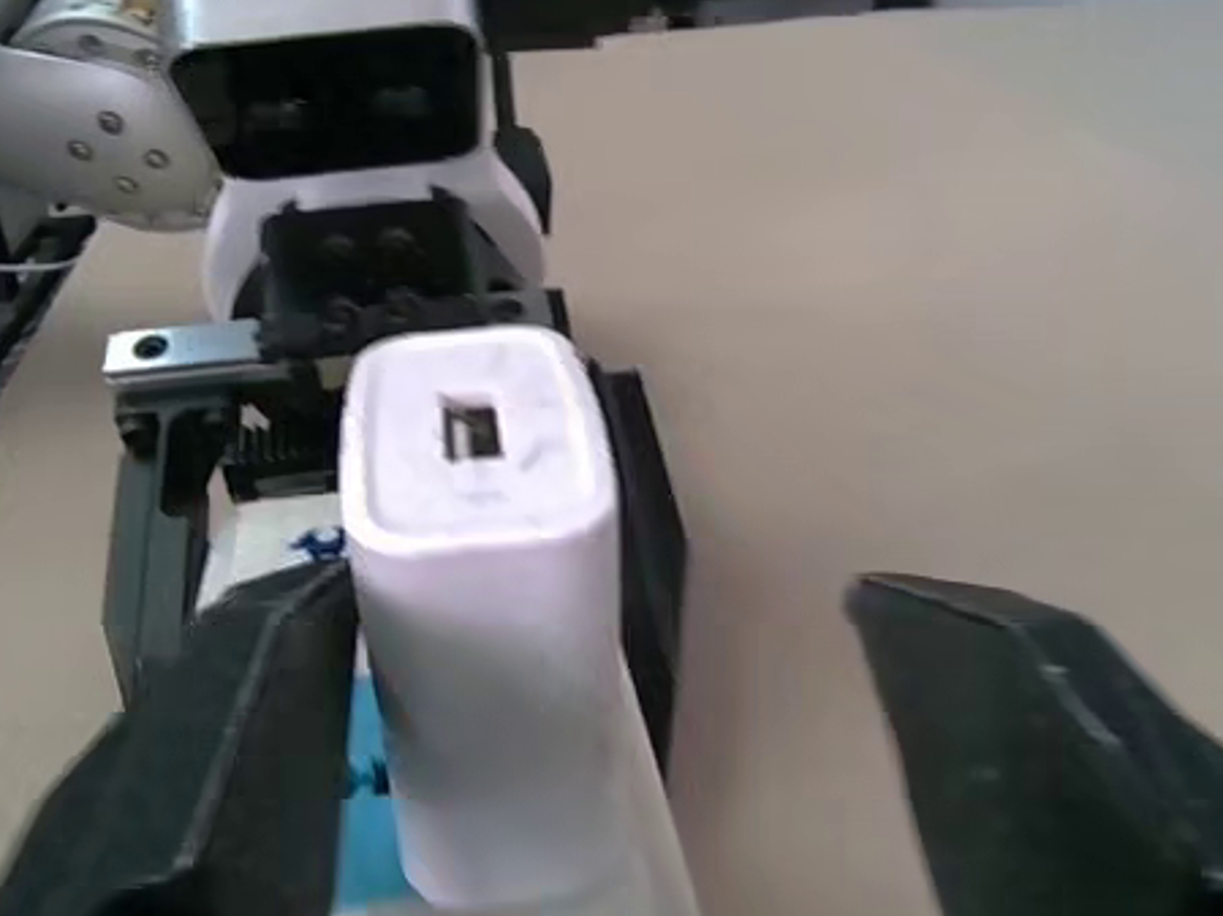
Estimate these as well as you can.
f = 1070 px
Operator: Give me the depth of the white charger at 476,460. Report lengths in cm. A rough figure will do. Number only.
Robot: 10
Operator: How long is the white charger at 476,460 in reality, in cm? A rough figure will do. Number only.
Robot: 6
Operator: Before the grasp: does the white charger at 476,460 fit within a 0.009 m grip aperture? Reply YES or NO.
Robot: NO
